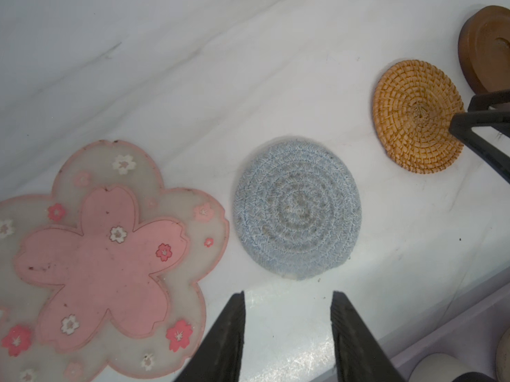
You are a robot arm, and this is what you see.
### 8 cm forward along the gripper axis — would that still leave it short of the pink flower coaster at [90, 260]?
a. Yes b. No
b

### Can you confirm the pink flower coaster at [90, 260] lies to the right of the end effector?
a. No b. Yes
a

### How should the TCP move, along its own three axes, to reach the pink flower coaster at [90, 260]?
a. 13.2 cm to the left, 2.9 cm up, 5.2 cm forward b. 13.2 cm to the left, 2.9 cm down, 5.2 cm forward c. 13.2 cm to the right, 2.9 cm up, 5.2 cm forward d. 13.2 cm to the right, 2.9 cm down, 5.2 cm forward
b

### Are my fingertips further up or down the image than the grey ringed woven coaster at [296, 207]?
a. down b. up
a

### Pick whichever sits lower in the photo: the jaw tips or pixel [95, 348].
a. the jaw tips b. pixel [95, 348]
b

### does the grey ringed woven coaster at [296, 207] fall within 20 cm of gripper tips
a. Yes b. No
a

